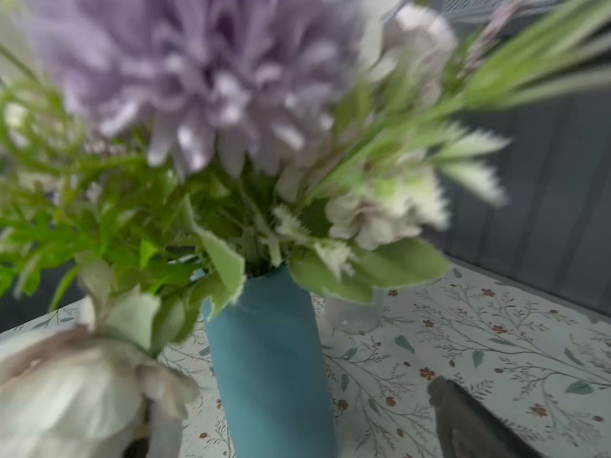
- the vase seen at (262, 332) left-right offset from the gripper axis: left by 2.0 cm
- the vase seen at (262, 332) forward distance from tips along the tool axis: 7.2 cm
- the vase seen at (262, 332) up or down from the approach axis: down
